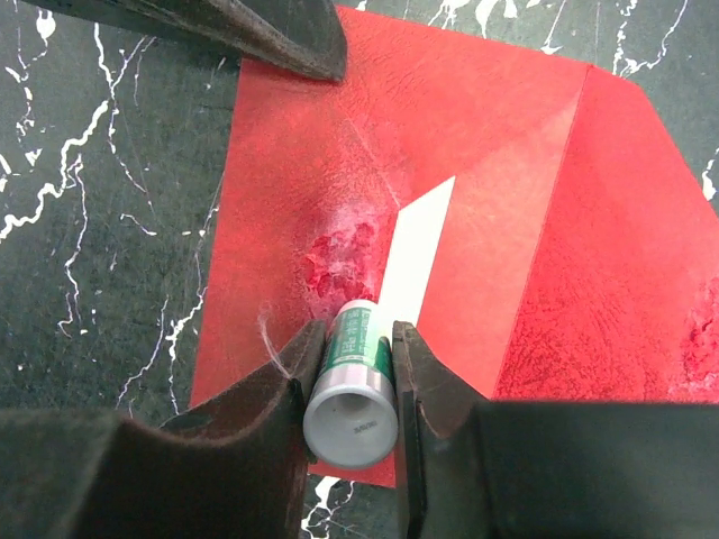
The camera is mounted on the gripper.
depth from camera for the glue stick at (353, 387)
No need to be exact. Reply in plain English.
Its depth is about 10 cm.
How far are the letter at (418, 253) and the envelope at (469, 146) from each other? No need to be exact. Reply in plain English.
About 4 cm, straight-line.
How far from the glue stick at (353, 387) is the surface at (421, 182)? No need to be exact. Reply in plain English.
Around 8 cm.
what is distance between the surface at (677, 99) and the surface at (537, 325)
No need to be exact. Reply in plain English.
9 cm or so.
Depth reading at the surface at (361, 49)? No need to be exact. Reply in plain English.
Somewhere near 15 cm.
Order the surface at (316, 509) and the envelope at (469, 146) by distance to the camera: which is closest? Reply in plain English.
The envelope at (469, 146) is closer.
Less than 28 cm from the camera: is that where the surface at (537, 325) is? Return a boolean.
True
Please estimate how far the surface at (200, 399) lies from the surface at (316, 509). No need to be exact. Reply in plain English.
I get 6 cm.
